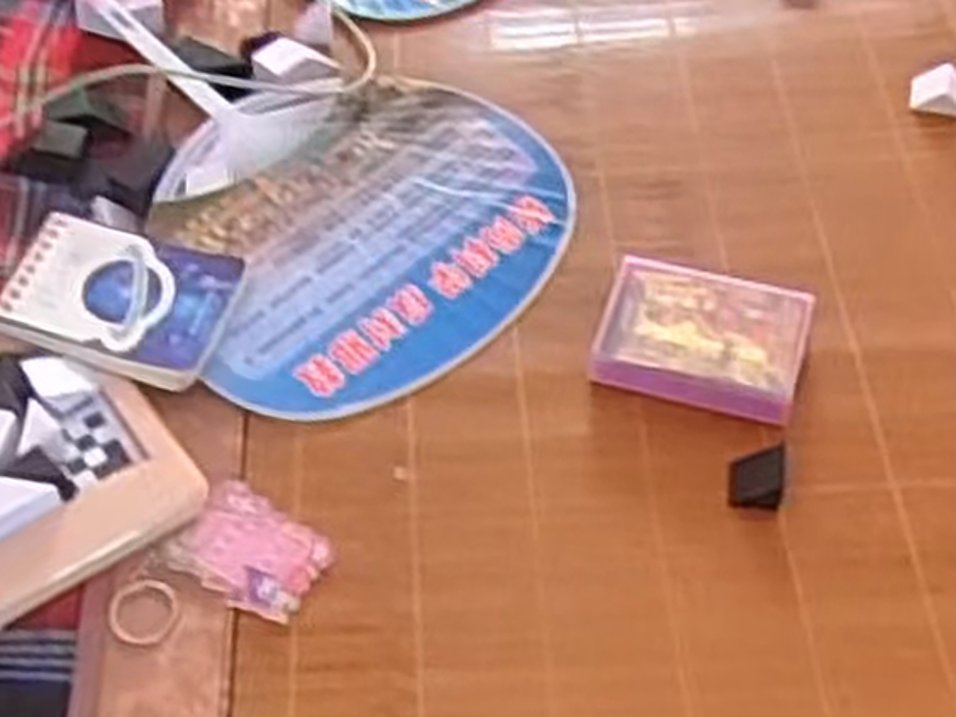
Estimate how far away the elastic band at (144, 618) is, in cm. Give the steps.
Endpoints: (107, 612), (182, 612)
Physical size: about 3.2 cm
Size in pixels = 182 - 107 = 75 px
Focal length: about 1350 px
Depth = focal length * physical size / size in pixels = 1350 * 3.2 / 75 = 57.6 cm
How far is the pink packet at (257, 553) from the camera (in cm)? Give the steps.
Endpoints: (185, 526), (302, 605)
Physical size: about 6.3 cm
Size in pixels = sqrt((302 - 185)^2 + (605 - 526)^2) = 141 px
Depth = focal length * physical size / size in pixels = 1350 * 6.3 / 141 = 60.3 cm
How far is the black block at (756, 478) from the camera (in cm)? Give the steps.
Endpoints: (771, 445), (771, 512)
Physical size: about 3.0 cm
Size in pixels = 512 - 445 = 67 px
Depth = focal length * physical size / size in pixels = 1350 * 3.0 / 67 = 60.4 cm
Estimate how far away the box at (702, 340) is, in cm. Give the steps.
Endpoints: (602, 317), (804, 363)
Physical size: about 10.1 cm
Size in pixels = sqrt((804 - 602)^2 + (363 - 317)^2) = 207 px
Depth = focal length * physical size / size in pixels = 1350 * 10.1 / 207 = 65.9 cm
